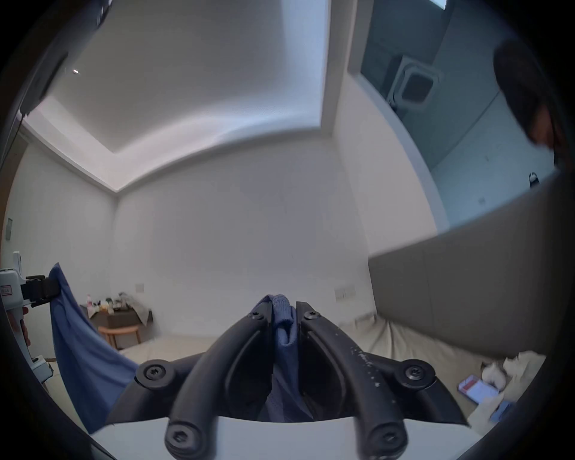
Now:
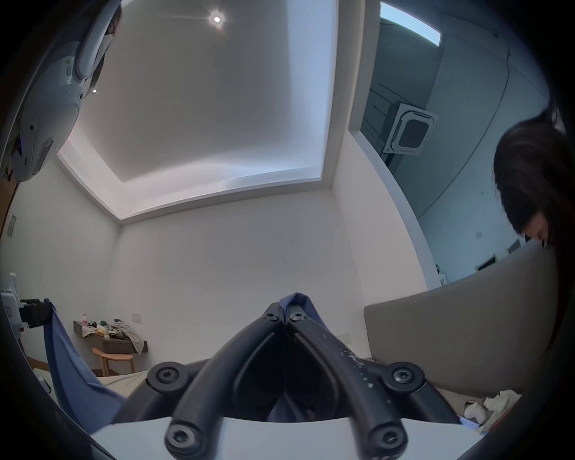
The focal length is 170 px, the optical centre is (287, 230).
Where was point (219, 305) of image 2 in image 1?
[219, 260]
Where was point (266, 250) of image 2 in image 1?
[265, 199]
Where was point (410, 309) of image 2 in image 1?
[420, 254]
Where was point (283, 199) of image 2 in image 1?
[280, 147]
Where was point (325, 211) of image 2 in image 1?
[324, 158]
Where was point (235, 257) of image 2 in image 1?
[233, 210]
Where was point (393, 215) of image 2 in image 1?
[398, 155]
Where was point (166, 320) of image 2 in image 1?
[168, 284]
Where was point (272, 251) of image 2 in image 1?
[271, 200]
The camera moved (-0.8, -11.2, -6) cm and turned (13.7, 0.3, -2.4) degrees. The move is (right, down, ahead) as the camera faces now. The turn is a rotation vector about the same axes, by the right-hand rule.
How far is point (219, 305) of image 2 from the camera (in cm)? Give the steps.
Same point in image 1: (219, 260)
Lens distortion: too large to triangulate
Depth ≈ 141.3 cm
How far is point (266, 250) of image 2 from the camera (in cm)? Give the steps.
Same point in image 1: (265, 199)
Lens distortion: small
Corrected for the turn = (265, 199) rotated by (-13.7, -0.3, 2.4) degrees = (265, 239)
Shift in y = 239 - 250 = -11 px
Pixels from centre = 239 - 230 = 9 px
Depth = (focal length × move down - pixels from centre × move ahead) / shift = (170 × (-11.2) - 9 × (-6)) / (-11) = (-1904 - (-54)) / (-11) = -1850 / (-11) = 168.2 cm
